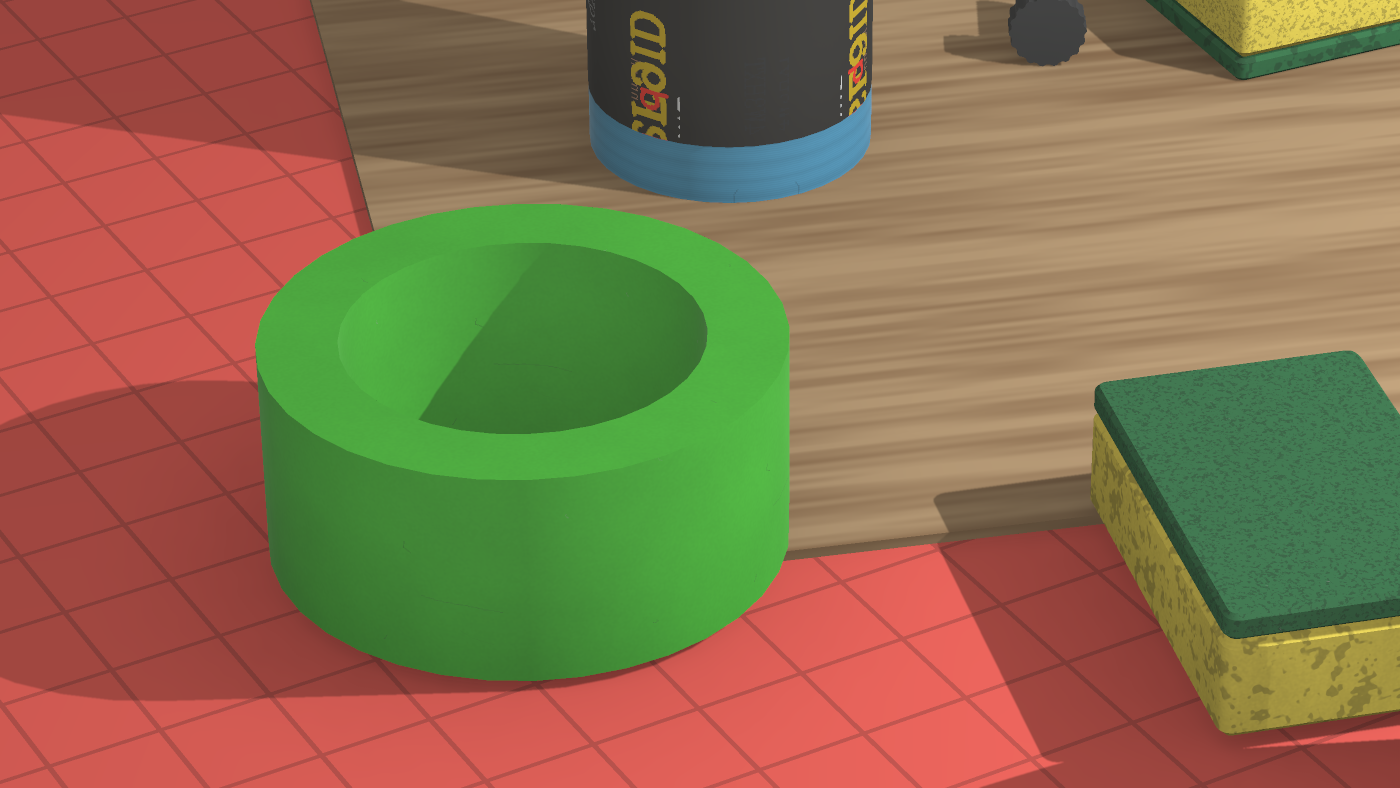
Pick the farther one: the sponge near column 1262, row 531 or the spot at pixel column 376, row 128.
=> spot at pixel column 376, row 128
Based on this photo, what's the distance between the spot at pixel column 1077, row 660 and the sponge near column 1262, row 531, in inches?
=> 1.9
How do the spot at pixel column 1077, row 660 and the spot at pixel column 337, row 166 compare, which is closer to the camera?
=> spot at pixel column 1077, row 660
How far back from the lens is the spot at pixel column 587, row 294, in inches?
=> 39.5
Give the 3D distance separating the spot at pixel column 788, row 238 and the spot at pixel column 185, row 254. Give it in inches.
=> 5.5
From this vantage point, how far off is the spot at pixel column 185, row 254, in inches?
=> 43.2
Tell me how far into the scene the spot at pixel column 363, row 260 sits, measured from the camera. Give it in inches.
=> 39.1
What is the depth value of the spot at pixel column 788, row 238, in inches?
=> 43.1
